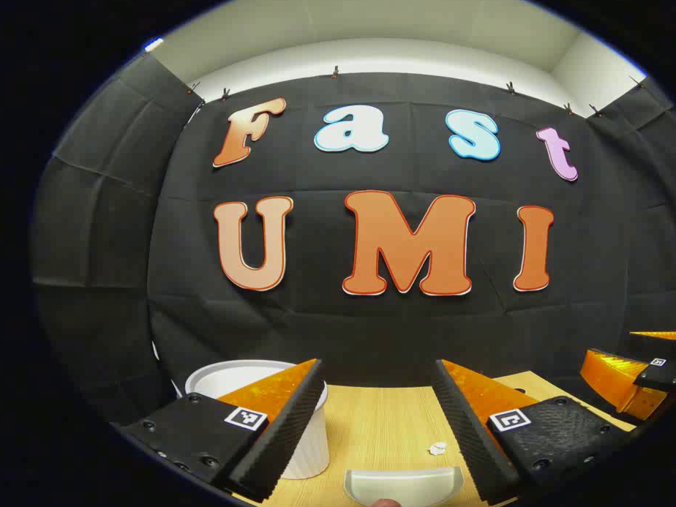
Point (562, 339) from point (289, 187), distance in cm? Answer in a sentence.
They're about 97.0cm apart.

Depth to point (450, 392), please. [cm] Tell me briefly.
8.4cm or so.

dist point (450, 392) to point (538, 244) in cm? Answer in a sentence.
I'd say 60.6cm.

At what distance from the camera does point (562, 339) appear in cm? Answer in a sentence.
I'd estimate 41.2cm.

